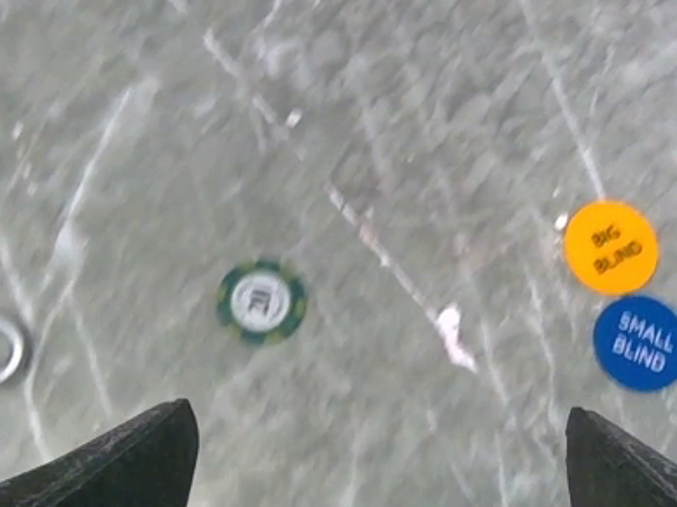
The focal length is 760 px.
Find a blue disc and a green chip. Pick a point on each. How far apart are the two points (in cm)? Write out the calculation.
Blue disc: at (641, 338), depth ~ 37.0 cm
Green chip: at (259, 296), depth ~ 34.6 cm
Gap across the image ~ 18.3 cm
Depth gap = 37.0 - 34.6 = 2.4 cm
Distance = sqrt(gap across the image**2 + depth gap**2) = sqrt(18.3**2 + 2.4**2) = 18.5 cm
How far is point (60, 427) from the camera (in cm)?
32.2
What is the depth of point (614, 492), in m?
0.114
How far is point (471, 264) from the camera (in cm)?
36.9
